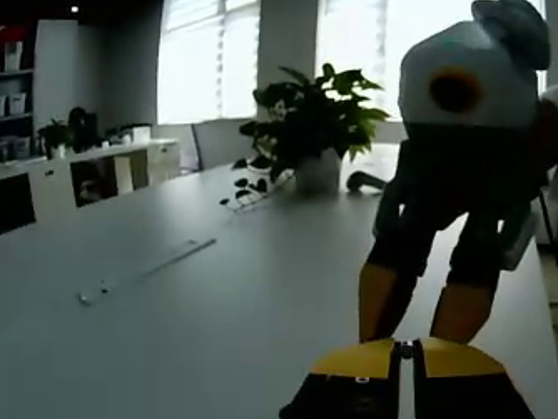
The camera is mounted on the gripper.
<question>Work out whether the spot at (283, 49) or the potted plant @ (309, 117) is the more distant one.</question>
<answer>The spot at (283, 49)</answer>
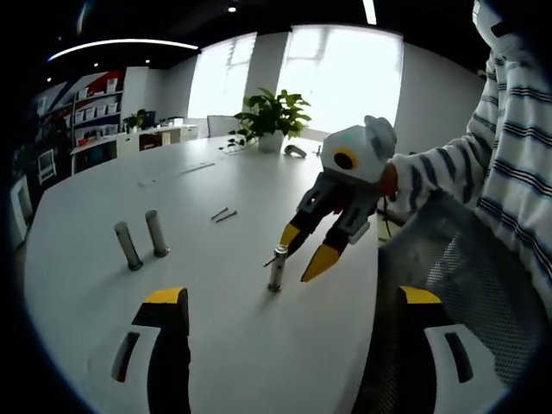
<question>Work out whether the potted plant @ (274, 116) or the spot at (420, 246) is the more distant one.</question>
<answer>The potted plant @ (274, 116)</answer>
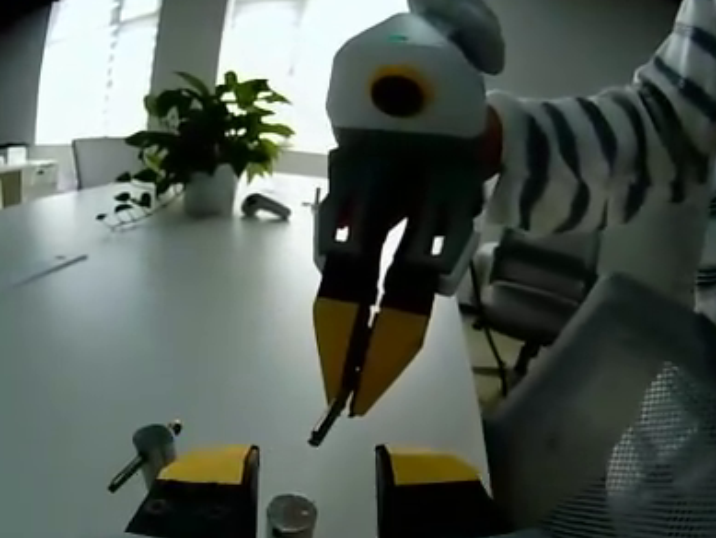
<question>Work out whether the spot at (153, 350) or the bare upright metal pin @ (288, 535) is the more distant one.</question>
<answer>The spot at (153, 350)</answer>
